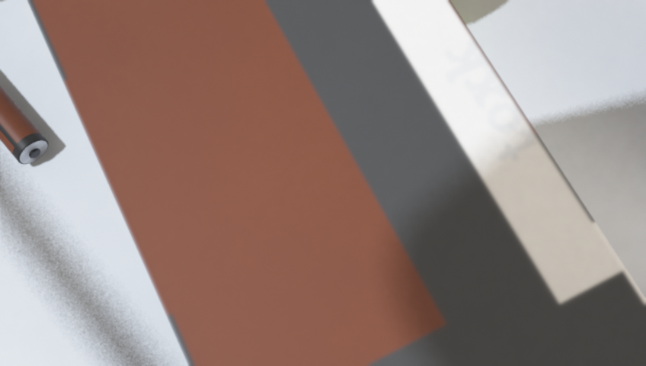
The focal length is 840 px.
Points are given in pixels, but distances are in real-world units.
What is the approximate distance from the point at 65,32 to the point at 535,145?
0.073 metres

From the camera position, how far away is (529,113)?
14.04 inches

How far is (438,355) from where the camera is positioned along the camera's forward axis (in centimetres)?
11.1

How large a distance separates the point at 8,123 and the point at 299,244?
0.259m

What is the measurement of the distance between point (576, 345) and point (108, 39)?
82mm

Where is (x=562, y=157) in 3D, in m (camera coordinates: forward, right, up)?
(0.349, 0.100, 0.011)

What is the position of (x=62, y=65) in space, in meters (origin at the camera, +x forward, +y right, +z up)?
(0.128, -0.039, 0.018)

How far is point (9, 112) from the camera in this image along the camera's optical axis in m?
0.345

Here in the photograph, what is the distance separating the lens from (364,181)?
0.394ft

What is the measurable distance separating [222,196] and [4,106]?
25.7 centimetres

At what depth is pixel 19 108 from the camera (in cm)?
35.1

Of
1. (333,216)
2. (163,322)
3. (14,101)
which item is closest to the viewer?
(333,216)

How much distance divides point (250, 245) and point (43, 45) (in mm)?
287

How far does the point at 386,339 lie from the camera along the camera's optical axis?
0.368ft

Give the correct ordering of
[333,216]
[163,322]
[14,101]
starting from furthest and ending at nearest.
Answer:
[14,101], [163,322], [333,216]

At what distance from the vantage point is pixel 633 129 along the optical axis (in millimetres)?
353

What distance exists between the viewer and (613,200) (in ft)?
1.123

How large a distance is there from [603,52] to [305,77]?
27.4cm

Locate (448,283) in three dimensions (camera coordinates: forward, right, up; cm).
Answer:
(11.5, 1.7, -1.4)

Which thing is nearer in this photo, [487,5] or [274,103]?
[274,103]

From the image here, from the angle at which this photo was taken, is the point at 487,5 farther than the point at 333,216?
Yes

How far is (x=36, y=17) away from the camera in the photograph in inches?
5.17
